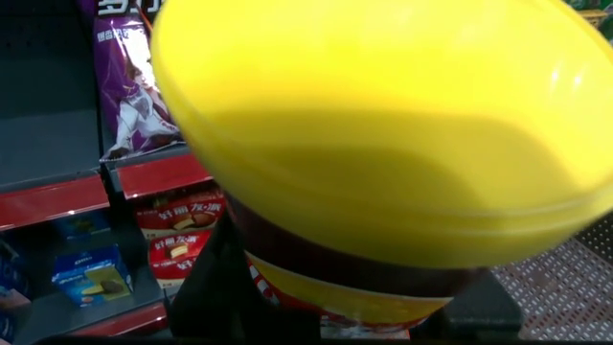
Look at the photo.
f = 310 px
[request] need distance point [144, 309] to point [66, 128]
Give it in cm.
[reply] 43.4 cm
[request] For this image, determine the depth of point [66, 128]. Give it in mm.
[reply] 401 mm
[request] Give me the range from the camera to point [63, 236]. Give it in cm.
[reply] 68.9 cm
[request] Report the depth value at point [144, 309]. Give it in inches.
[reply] 26.2 in
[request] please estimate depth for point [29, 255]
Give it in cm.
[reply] 66.8 cm
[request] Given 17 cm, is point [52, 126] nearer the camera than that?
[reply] Nope
